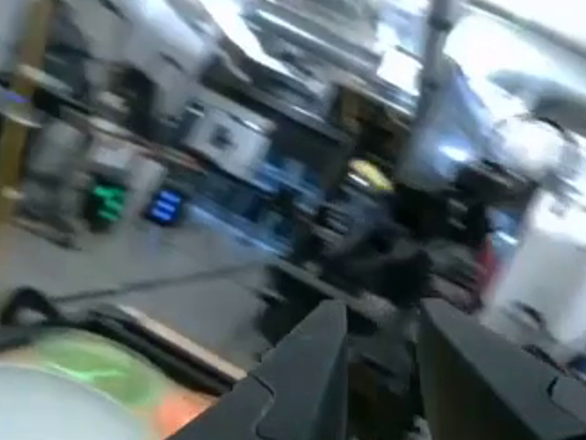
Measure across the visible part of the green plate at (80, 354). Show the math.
True size ≈ 14.8 cm
Edges: (43, 337), (159, 392)
Size in pixels = √((159 - 43)² + (392 - 337)²) = 128 px
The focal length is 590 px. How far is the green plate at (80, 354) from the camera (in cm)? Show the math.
Distance = focal length × true size / size in pixels = 590 × 14.8 / 128 = 68.2 cm
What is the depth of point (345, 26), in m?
5.138
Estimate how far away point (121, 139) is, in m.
5.181
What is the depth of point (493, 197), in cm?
57.3
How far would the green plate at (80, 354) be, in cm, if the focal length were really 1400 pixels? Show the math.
Distance = focal length × true size / size in pixels = 1400 × 14.8 / 128 = 161.9 cm
